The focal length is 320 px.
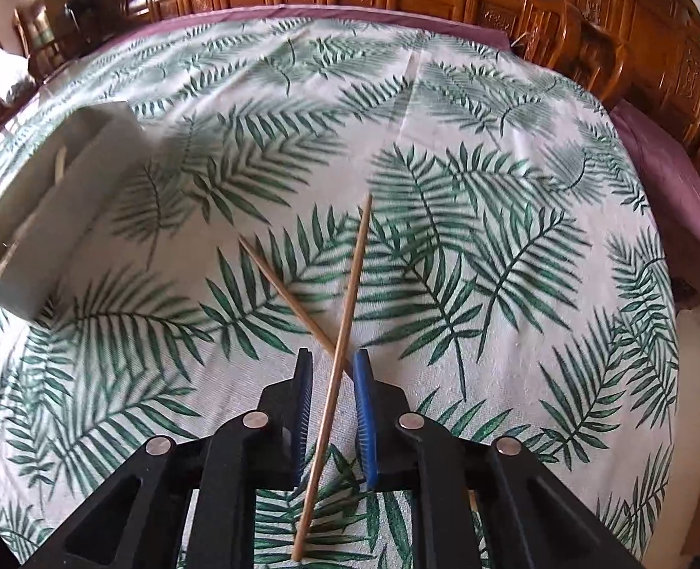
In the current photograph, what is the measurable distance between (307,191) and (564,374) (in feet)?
0.659

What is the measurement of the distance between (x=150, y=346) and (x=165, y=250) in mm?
65

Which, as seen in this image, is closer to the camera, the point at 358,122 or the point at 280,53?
the point at 358,122

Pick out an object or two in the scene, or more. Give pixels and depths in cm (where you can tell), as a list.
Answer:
- grey bin [52, 213]
- leaf-print tabletop [515, 295]: 17.2 cm

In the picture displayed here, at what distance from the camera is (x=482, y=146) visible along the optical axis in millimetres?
235

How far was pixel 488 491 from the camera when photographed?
0.063 meters

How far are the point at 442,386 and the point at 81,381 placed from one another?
21.5 cm

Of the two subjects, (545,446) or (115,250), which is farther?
(115,250)

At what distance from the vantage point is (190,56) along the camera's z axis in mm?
341

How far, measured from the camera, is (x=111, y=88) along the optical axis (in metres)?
0.322

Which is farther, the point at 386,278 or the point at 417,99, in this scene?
the point at 417,99

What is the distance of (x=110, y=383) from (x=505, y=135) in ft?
1.193

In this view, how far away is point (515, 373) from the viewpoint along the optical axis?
152 mm

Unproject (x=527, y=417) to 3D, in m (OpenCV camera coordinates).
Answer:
(0.096, 0.071, 0.141)

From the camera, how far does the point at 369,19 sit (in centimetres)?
66.7

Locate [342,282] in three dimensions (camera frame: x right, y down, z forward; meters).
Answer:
(-0.004, -0.001, 0.174)

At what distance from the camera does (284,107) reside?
0.254 metres

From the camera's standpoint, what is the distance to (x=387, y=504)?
0.402ft
